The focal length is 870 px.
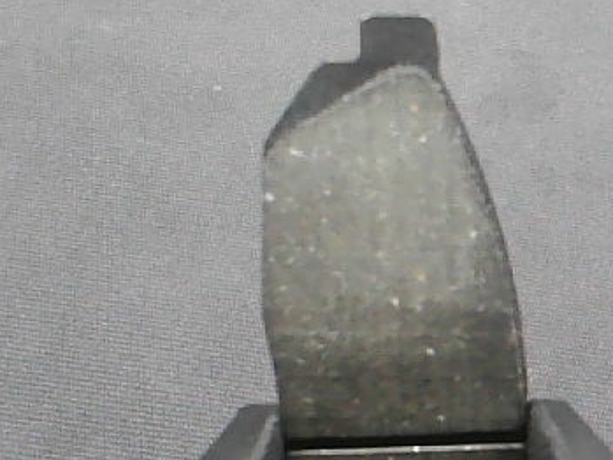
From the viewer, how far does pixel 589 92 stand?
484mm

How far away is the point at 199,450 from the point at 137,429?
0.027 meters

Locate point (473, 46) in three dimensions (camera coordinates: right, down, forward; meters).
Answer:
(0.098, -0.108, 0.506)

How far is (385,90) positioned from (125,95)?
38.0 centimetres

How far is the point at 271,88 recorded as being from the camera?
484 mm

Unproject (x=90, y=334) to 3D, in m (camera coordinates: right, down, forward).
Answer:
(-0.093, 0.046, 0.391)

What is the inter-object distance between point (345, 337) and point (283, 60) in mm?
397

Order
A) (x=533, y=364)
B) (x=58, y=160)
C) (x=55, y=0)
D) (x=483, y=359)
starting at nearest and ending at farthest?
(x=483, y=359), (x=533, y=364), (x=58, y=160), (x=55, y=0)

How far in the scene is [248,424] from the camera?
0.109 meters

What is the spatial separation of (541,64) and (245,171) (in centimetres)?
18.7

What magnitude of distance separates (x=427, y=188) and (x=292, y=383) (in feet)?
0.105

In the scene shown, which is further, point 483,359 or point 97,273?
point 97,273

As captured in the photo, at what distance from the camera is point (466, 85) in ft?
1.597

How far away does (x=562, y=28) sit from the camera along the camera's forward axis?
1.694ft

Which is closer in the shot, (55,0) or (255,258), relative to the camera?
(255,258)

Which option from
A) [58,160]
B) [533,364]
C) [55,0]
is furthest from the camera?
[55,0]

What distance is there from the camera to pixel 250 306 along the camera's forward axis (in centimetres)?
39.9

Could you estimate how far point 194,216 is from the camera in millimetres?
430

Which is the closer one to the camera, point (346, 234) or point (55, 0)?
point (346, 234)

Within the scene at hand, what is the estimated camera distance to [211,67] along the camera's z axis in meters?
0.493

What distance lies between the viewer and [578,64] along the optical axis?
498 millimetres

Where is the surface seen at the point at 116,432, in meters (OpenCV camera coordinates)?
(-0.077, 0.083, 0.365)

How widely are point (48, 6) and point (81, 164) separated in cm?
12.3
